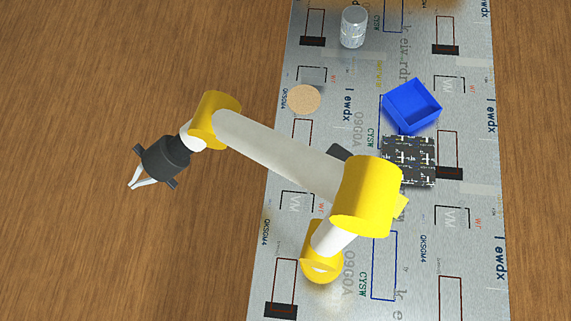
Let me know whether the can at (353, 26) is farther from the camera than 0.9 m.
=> yes
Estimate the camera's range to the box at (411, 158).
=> approximately 1.21 m
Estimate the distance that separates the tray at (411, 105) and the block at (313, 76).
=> approximately 0.29 m
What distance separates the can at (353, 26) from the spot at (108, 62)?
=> approximately 1.60 m
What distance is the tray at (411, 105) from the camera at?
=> approximately 1.30 m
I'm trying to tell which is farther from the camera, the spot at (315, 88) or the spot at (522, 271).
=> the spot at (522, 271)
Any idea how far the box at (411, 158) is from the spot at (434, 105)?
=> approximately 0.18 m
